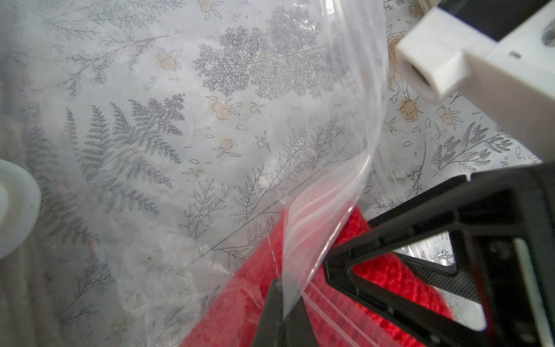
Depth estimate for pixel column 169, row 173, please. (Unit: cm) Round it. Approximately 14 cm.
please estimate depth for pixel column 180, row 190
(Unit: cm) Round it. Approximately 14 cm.
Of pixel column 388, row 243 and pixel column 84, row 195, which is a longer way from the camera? Pixel column 84, row 195 is further.
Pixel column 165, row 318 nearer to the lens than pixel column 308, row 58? Yes.
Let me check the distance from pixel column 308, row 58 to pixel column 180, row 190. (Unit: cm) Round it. Roughly 15 cm in a straight line.
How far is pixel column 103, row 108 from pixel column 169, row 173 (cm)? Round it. Somewhere around 7 cm.
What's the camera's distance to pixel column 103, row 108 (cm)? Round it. Its depth is about 15 cm.
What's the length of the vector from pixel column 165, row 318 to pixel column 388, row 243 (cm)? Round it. Approximately 14 cm.
